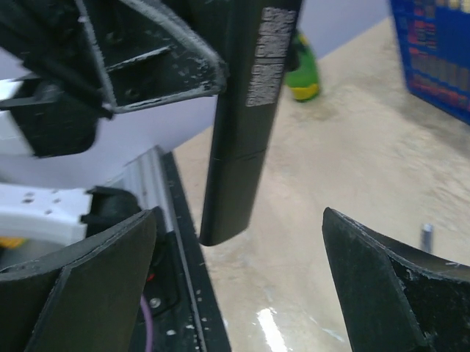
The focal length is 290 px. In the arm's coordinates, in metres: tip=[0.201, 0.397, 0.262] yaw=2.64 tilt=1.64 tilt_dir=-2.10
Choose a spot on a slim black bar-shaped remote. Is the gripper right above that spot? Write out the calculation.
Slim black bar-shaped remote: pixel (261, 25)
Going straight down, the gripper lands at: (331, 339)
Offset right in the image: about 0.042 m (measured in the arm's xy plane; from this camera angle, the point appears left of the landing spot)
Offset up in the image: about 0.030 m
Image right, in the arm's axes = (cos(yaw), sin(yaw)) = (cos(2.64), sin(2.64)) = (-0.877, 0.481)
Image up, in the arm's axes = (-sin(yaw), cos(yaw)) = (-0.481, -0.877)
Move = offset right * image right + offset up * image up = 0.042 * (-0.877, 0.481) + 0.030 * (-0.481, -0.877) = (-0.051, -0.006) m
Target = tip + move = (0.201, 0.397) + (-0.051, -0.006) = (0.150, 0.391) m
Length of the move = sqrt((-0.051)^2 + (-0.006)^2) = 0.051 m
Lined up (within 0.02 m)? 0.051 >= 0.02, so no
